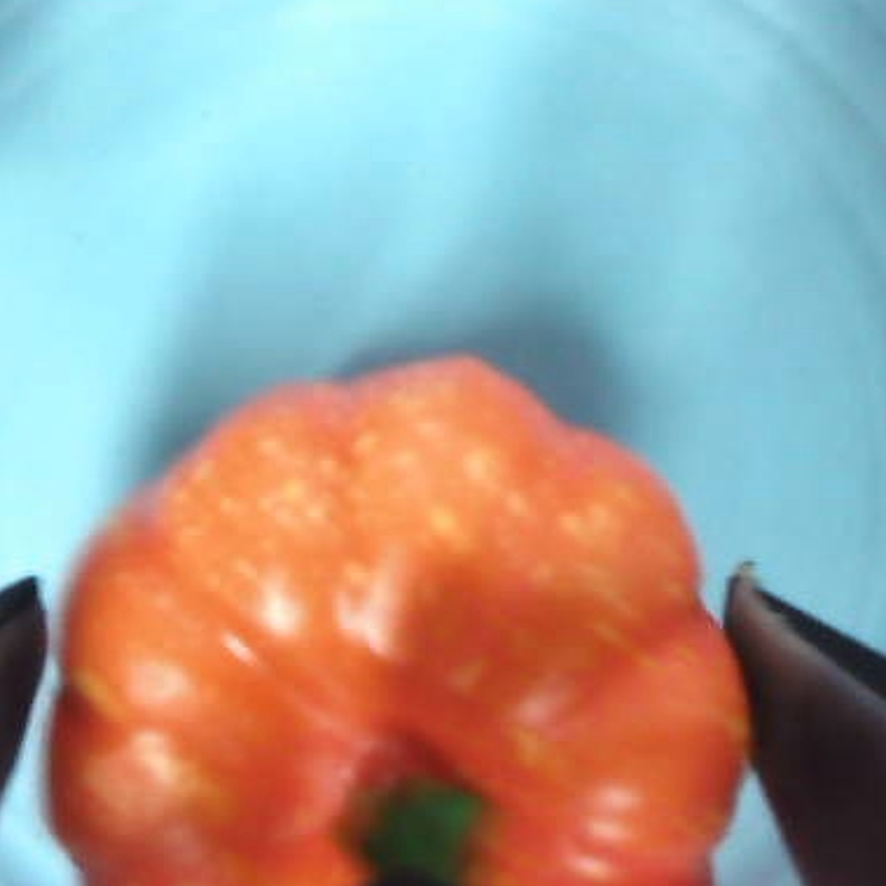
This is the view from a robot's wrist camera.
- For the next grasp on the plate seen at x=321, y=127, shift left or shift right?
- Should be left.
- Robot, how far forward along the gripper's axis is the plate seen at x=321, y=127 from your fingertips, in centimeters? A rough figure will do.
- Approx. 5 centimeters.
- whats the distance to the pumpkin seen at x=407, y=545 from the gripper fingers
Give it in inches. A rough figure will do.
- Approximately 1 inch.
